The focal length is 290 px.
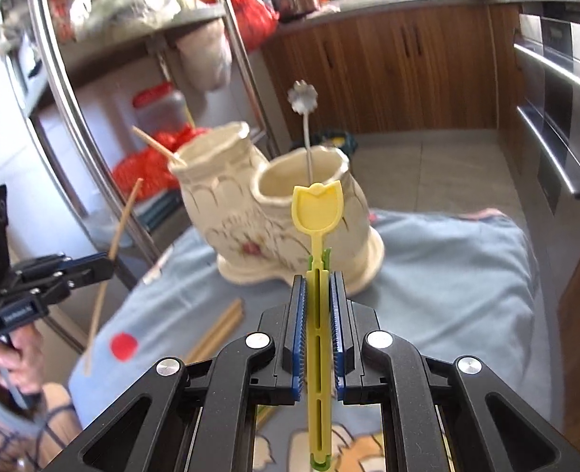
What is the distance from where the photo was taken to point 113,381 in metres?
0.259

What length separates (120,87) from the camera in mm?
760

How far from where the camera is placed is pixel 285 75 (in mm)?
1457

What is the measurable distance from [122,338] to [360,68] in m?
1.464

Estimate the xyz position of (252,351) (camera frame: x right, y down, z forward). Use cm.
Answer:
(-1.1, 3.2, 7.6)

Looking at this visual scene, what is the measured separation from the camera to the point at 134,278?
0.875 metres

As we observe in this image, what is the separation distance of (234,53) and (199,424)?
90.5 cm

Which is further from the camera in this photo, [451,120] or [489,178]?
[451,120]

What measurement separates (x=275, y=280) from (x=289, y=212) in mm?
122

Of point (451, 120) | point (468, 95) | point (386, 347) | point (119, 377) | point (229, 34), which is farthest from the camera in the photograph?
point (451, 120)

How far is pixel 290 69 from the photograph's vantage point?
4.648ft

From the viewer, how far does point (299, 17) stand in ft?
4.113

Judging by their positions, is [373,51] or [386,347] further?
[373,51]

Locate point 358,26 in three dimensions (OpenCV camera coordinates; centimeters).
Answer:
(30.3, -99.4, 110.6)

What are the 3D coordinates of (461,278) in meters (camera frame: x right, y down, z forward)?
(0.151, 0.041, 0.227)

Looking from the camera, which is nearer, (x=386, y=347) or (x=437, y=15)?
(x=386, y=347)

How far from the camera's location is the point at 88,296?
2.491ft

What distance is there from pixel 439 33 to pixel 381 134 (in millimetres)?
646

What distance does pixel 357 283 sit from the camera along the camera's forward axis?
24.6cm

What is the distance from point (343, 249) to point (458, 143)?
1458 mm

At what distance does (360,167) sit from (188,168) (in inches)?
52.42

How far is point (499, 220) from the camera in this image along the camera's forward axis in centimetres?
26.1

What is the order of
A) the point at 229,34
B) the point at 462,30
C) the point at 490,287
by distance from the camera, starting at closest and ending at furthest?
the point at 490,287 < the point at 229,34 < the point at 462,30
